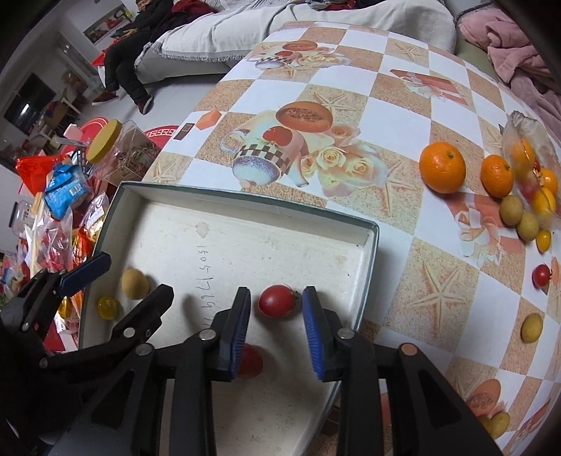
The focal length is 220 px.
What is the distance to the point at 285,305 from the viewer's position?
0.386 feet

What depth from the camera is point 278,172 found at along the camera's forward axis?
16.2cm

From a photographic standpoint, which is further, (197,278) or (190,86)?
(190,86)

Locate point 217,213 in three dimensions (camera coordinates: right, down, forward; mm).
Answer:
(-44, -20, 158)

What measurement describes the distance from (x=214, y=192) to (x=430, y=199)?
154mm

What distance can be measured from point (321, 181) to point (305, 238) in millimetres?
46

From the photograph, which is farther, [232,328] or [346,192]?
[346,192]

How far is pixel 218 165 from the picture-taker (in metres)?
0.177

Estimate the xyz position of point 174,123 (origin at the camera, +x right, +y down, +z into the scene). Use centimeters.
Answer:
(-62.3, -71.4, 108.8)

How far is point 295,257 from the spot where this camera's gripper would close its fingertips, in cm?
2.9

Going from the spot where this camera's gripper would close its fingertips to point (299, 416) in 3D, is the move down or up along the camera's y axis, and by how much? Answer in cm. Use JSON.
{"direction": "down", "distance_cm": 8.0}

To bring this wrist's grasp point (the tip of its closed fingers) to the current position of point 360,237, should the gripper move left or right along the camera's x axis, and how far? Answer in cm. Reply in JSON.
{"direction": "right", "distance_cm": 4.8}

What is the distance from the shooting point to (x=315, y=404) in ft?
0.352

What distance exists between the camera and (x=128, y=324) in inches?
3.58

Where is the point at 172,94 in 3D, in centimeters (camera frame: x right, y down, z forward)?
(-78.1, -110.4, 122.9)

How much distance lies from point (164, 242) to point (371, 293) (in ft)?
0.530

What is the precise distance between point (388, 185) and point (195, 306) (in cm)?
16.5

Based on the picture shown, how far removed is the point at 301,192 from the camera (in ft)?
0.503

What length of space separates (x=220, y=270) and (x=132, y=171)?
391mm

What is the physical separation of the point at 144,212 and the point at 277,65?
23.7 centimetres

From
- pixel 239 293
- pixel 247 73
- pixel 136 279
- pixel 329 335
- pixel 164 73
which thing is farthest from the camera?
pixel 164 73

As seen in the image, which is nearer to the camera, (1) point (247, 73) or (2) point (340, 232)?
(2) point (340, 232)

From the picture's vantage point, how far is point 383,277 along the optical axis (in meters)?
0.124

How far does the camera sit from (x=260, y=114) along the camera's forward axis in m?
0.185

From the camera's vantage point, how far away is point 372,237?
0.108 m

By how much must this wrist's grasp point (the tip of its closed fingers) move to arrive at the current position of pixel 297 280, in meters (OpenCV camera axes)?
(0.013, -0.011, 0.004)

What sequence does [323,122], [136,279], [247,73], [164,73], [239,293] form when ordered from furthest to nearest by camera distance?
[164,73]
[247,73]
[323,122]
[136,279]
[239,293]
